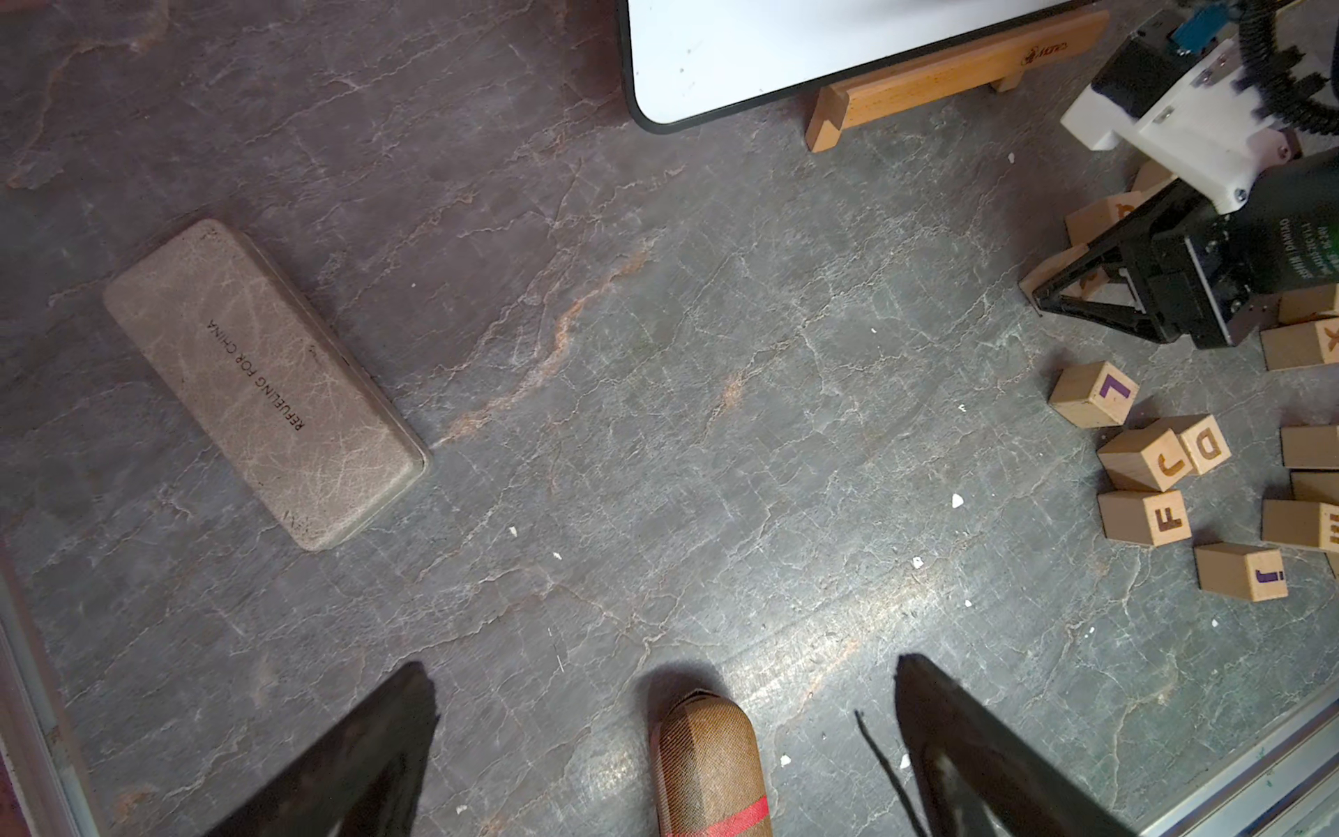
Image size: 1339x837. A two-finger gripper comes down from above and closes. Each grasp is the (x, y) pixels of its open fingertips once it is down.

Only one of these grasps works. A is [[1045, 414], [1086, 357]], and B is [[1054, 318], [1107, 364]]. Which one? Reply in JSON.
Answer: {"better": "A", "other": "misses"}

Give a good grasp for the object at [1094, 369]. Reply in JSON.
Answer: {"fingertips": [[1046, 425], [1092, 354]]}

